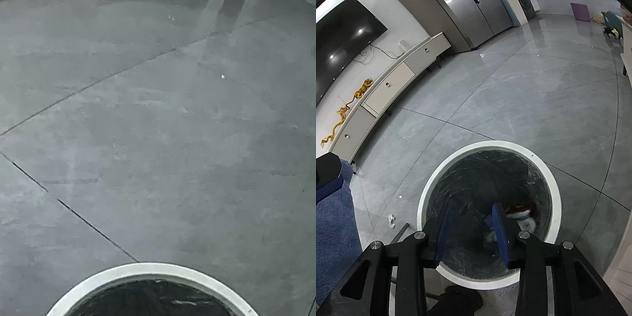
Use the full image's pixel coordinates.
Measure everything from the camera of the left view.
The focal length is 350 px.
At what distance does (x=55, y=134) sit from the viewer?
2.710 ft

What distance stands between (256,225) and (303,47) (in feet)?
4.914

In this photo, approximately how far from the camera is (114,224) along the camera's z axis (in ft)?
2.235

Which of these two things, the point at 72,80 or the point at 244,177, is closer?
the point at 244,177

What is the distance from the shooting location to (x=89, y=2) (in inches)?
59.38

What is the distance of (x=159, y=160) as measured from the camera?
0.844 m

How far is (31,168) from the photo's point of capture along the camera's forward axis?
2.415 ft

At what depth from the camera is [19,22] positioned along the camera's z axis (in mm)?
1242

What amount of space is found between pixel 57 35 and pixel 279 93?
2.792 ft

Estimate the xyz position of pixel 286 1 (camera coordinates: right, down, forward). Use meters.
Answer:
(1.081, -1.453, 2.761)

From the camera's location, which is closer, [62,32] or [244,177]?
[244,177]

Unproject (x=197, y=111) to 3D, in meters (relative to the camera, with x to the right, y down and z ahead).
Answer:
(0.116, -0.143, 1.042)

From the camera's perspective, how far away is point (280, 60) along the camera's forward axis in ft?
5.164

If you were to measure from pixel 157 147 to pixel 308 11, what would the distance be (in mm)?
2726

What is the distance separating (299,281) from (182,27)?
121.2 centimetres

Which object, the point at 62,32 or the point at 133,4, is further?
the point at 133,4

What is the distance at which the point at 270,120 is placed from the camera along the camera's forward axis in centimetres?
112.6
